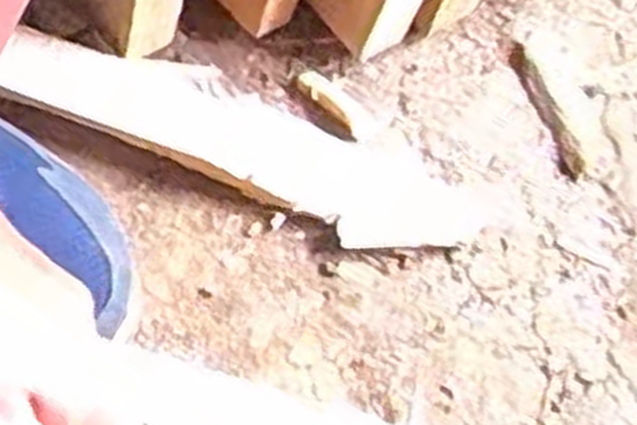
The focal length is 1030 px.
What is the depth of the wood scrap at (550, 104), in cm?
55.4
